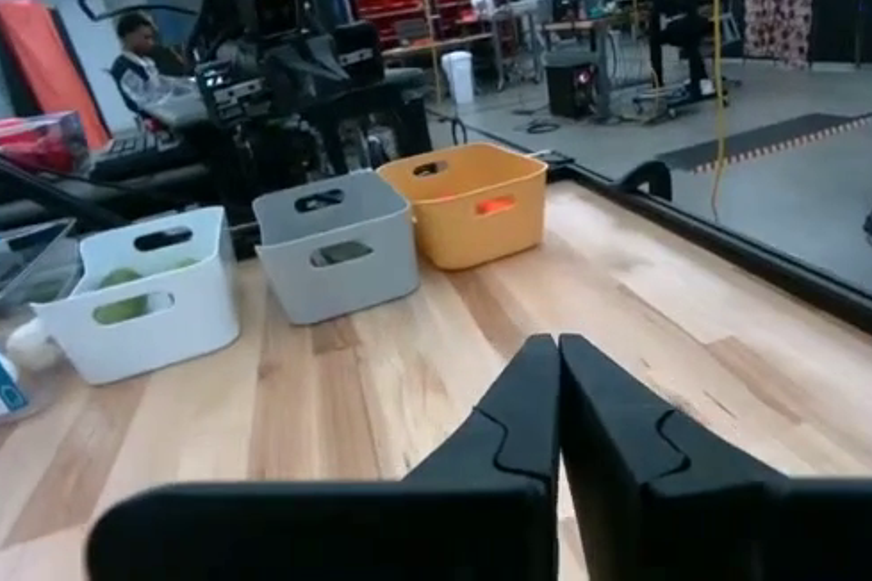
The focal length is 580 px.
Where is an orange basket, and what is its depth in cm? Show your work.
Position in the image: (477, 223)
Endpoints: (415, 218), (543, 187)
Size in the image = sqrt((543 - 415)^2 + (218 - 187)^2) = 132 px
Actual size ≈ 12.8 cm
Depth = focal length * actual size / size in the image = 580 * 12.8 / 132 = 56.2 cm
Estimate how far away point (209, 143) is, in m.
0.933
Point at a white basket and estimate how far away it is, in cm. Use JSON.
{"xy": [191, 325], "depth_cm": 47.5}
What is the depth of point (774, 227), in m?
2.718
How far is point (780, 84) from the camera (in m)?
5.606
